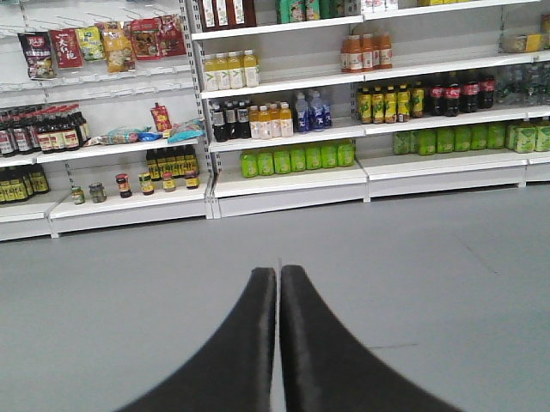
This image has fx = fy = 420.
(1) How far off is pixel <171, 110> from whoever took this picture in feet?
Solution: 8.5
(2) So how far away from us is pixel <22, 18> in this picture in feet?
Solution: 7.6
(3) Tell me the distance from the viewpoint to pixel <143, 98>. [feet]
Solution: 8.4
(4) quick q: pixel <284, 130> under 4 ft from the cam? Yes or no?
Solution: no
